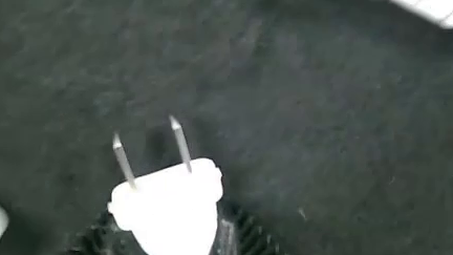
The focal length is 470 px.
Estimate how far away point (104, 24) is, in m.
0.11
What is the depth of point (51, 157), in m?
0.12
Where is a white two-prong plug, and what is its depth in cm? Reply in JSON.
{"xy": [167, 206], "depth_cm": 11.0}
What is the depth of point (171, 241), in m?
0.11
